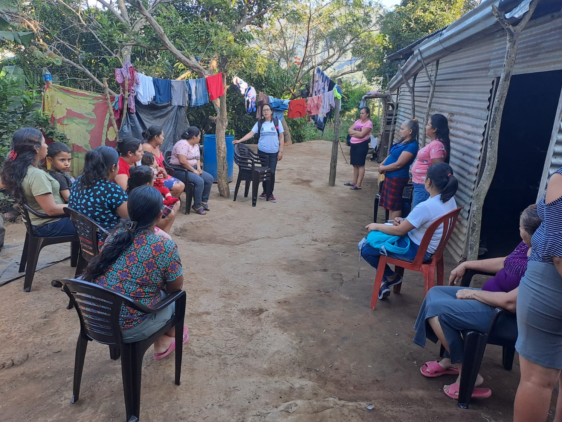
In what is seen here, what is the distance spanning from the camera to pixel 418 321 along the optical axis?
249 cm

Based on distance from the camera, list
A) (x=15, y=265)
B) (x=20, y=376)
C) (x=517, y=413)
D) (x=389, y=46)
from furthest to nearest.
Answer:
1. (x=389, y=46)
2. (x=15, y=265)
3. (x=20, y=376)
4. (x=517, y=413)

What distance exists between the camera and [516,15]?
2992 mm

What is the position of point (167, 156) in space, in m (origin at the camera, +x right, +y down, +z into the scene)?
(-1.90, -0.92, 6.73)

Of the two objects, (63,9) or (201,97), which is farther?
(63,9)

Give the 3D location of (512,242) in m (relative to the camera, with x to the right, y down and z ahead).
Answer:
(2.95, 0.40, 5.12)

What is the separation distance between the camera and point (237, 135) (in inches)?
531

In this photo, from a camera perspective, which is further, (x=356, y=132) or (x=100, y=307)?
(x=356, y=132)

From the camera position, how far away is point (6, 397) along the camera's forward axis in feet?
7.58

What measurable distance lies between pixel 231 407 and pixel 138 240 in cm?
107

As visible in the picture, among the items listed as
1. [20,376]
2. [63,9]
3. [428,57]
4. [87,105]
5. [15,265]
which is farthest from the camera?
[63,9]

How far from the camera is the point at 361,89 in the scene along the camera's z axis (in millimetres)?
21395

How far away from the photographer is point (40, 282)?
12.3ft

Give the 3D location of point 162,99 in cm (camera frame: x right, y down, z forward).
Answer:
(-233, -219, 789)

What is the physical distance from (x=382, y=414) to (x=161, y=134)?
13.9 ft

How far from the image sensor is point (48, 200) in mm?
3444

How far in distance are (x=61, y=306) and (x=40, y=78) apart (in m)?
9.90

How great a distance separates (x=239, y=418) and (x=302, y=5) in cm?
1797

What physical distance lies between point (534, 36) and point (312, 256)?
3070mm

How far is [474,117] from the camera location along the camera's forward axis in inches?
188

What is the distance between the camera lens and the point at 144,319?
217 cm

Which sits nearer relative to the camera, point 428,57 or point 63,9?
point 428,57

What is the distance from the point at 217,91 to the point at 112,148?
4.26 m
